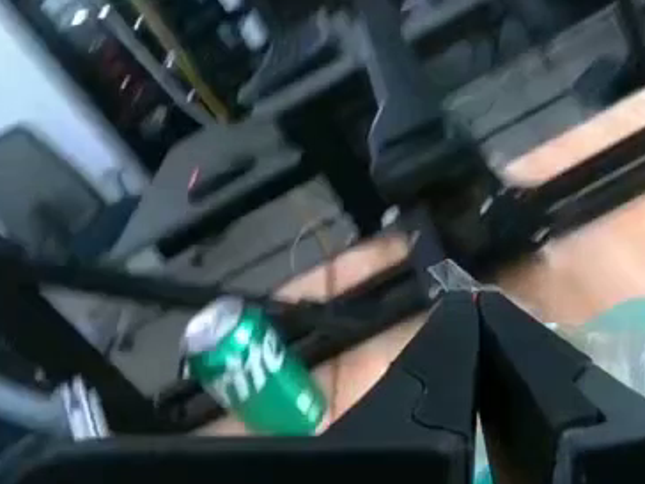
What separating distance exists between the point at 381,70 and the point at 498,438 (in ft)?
1.514

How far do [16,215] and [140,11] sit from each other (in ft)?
4.075

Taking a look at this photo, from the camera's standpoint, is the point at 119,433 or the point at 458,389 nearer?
the point at 458,389

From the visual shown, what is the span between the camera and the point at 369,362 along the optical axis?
52.2 cm

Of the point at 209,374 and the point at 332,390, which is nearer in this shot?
the point at 209,374

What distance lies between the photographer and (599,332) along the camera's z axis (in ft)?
1.056

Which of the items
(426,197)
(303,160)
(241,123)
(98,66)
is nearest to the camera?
(426,197)

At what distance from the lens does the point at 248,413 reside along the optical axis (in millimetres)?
463

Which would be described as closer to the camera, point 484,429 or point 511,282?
point 484,429

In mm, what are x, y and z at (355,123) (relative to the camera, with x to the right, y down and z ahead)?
(55, -193, 930)

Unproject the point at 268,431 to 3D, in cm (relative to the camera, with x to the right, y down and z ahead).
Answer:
(-4.0, 14.9, 47.2)

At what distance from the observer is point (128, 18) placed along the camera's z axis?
3.290 metres

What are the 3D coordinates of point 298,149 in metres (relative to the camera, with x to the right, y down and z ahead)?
(-0.036, -0.152, 0.959)

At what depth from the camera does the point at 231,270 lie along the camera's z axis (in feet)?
11.295

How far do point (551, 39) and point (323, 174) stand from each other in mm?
2964

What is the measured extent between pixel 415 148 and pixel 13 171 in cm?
314.7

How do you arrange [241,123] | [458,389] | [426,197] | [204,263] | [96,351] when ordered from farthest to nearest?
1. [204,263]
2. [241,123]
3. [96,351]
4. [426,197]
5. [458,389]

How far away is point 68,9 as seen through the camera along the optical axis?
3.221m

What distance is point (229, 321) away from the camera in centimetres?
44.9

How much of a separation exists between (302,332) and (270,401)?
10.5cm

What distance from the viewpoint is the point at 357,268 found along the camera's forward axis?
67.3 cm

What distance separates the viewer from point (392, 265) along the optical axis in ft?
1.968

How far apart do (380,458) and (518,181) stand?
24.96 inches
